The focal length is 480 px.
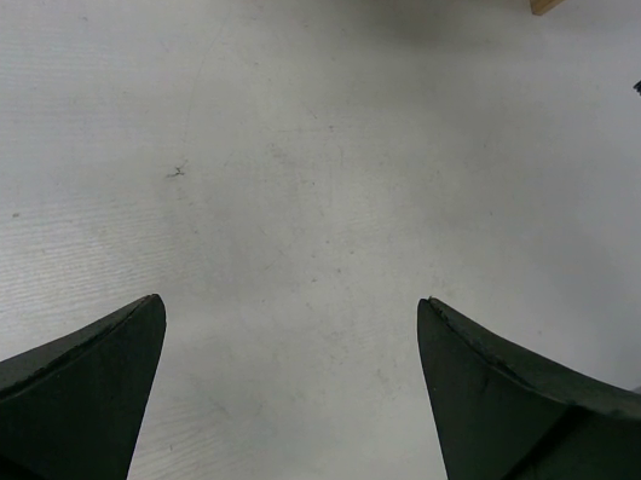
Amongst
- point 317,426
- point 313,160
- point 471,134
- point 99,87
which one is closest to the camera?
point 99,87

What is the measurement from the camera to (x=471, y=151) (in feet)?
1.56

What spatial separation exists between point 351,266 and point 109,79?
229 millimetres

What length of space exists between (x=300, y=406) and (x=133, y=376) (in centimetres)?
25.5

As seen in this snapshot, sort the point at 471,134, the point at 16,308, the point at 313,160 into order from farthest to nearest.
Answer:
the point at 471,134
the point at 313,160
the point at 16,308

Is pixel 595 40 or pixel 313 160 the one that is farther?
pixel 595 40

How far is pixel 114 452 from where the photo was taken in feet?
0.35

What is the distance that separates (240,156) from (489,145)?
0.27 m

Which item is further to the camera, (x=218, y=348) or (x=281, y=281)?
(x=281, y=281)

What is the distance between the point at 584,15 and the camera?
60.1 centimetres

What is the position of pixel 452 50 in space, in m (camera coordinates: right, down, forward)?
(0.134, -0.192, 0.488)

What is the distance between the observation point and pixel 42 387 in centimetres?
7.8

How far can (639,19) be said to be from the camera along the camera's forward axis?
0.66 m

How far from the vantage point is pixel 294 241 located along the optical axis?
1.232 feet

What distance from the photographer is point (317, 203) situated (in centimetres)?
39.0

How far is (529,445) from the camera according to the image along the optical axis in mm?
77

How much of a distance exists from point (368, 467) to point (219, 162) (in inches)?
10.42

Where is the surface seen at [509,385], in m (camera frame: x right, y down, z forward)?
(0.033, 0.026, 0.084)

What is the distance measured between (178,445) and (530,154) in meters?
0.44

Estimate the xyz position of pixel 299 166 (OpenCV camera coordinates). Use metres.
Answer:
(-0.017, -0.060, 0.388)

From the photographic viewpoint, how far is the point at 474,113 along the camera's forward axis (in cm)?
48.7

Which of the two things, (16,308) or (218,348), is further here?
(218,348)

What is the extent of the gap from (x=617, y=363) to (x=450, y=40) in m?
0.39
